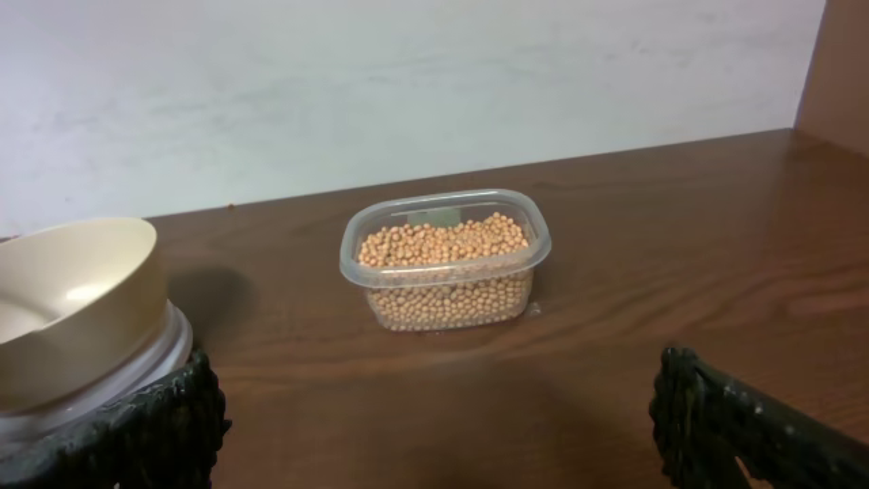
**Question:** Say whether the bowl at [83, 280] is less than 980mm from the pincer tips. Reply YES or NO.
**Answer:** YES.

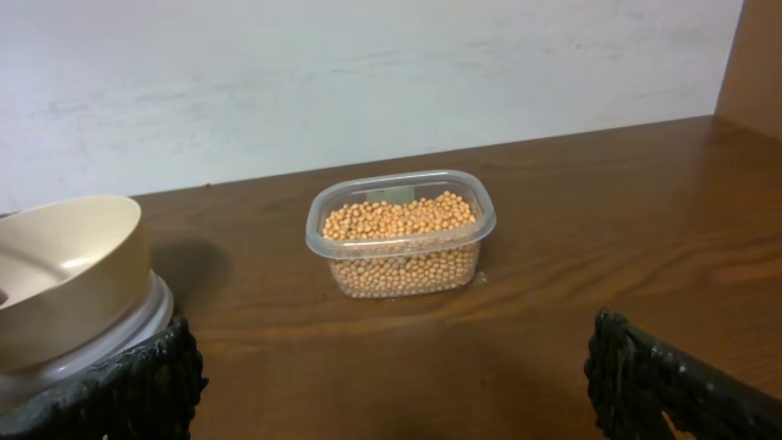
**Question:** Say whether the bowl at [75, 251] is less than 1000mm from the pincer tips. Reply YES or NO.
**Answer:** YES.

